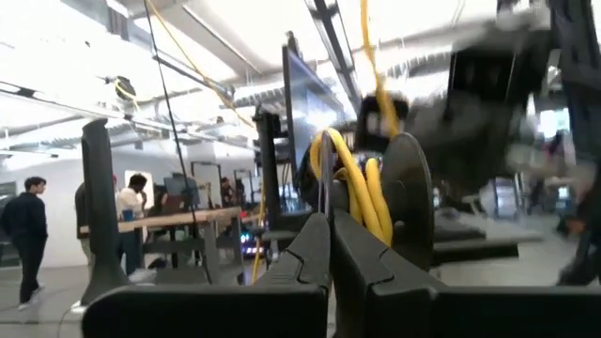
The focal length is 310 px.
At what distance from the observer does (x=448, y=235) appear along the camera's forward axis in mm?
867

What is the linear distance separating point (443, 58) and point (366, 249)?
4618 millimetres

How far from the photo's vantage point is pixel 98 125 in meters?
1.61

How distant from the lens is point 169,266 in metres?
3.05

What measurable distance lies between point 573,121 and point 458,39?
406.4 cm

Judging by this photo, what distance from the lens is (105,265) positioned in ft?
5.21

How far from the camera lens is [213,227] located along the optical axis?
101.96 inches

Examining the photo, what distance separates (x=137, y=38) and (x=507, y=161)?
3579 millimetres

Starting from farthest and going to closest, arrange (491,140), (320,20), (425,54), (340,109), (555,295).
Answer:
(425,54)
(320,20)
(340,109)
(491,140)
(555,295)

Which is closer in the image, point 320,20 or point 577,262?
point 577,262

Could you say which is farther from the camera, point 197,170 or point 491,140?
point 197,170

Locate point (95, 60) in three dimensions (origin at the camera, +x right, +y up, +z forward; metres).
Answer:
(-2.283, 1.226, 3.309)

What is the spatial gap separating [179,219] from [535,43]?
105.29 inches

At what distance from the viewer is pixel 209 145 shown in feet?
16.74

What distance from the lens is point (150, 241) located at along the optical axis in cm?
298.5

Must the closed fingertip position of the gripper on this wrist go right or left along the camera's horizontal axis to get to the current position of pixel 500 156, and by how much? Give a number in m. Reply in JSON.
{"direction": "right", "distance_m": 0.126}

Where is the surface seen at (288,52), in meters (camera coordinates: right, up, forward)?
(-0.041, 0.344, 0.871)

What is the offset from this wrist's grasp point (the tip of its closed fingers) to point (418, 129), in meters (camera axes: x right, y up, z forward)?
(0.076, 0.051, 0.116)

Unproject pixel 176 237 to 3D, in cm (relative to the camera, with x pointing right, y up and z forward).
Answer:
(-123.0, -63.1, 294.0)

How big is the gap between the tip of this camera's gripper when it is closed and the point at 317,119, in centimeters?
97.6

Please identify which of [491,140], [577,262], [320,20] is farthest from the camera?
[320,20]

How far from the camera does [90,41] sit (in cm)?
290.6

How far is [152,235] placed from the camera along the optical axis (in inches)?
118.52

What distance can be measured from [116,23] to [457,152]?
11.263 ft

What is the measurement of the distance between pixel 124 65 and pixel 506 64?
161.39 inches

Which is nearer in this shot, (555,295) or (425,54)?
(555,295)

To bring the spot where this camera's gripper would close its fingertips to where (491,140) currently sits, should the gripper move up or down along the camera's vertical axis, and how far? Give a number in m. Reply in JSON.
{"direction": "up", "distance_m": 0.041}
